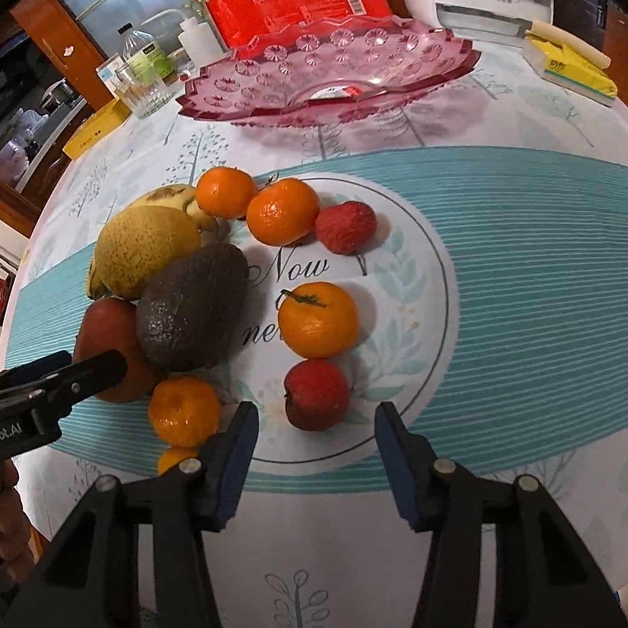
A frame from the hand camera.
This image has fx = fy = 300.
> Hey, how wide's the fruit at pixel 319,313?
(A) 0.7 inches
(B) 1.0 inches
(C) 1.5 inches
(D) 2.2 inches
(C)
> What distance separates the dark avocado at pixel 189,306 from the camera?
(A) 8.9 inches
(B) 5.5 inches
(B)
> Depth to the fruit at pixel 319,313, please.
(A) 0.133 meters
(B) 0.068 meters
(A)
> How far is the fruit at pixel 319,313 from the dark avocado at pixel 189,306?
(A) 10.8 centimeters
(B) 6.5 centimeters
(B)
